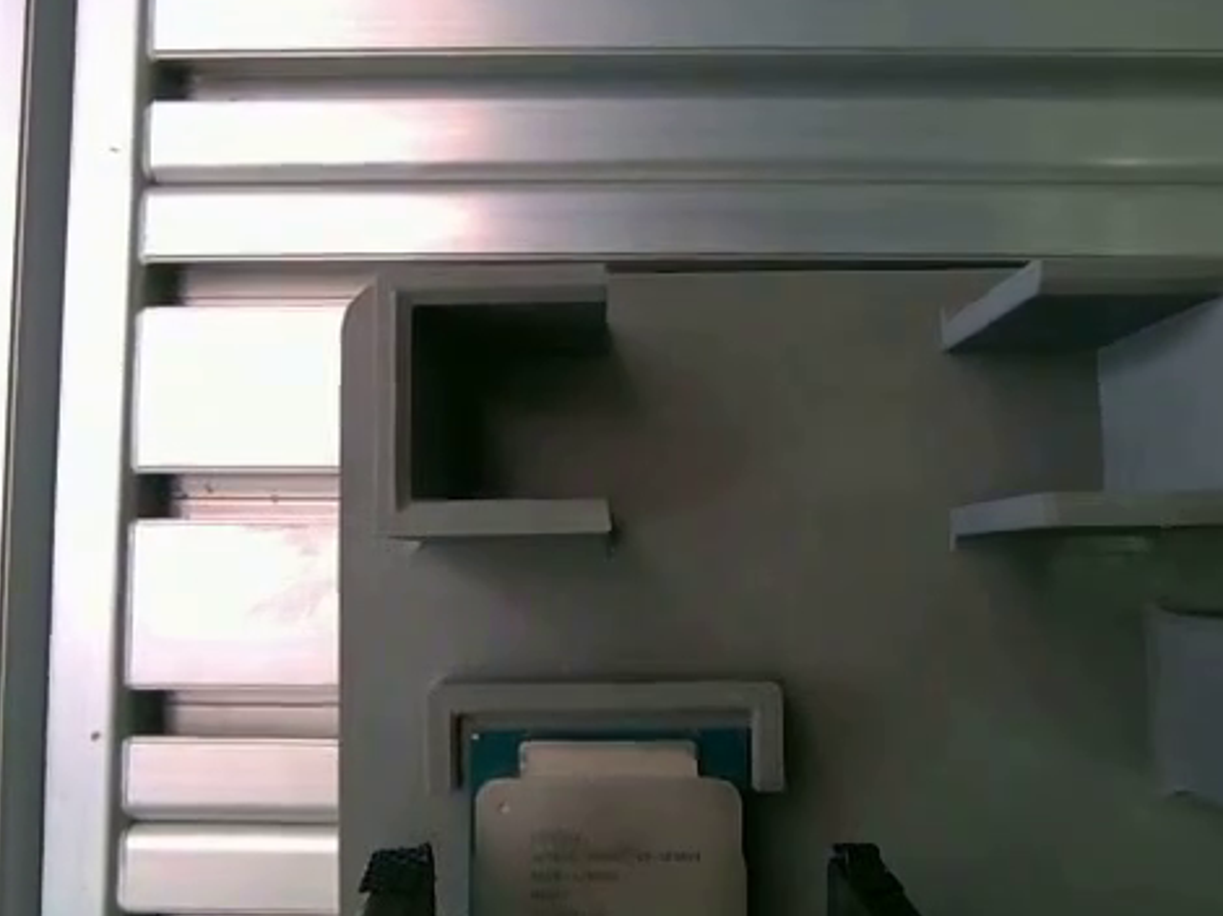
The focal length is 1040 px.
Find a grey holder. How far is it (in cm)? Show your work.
Location: (1177, 339)
Opposite edges: (1105, 263), (1119, 525)
Size in the image = √((1119 - 1105)² + (525 - 263)²) = 262 px
Real size ≈ 3.7 cm
Depth = focal length × real size / size in the image = 1040 × 3.7 / 262 = 14.7 cm
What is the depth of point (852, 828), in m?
0.177
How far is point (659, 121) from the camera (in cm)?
19.5
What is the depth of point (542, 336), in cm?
17.1
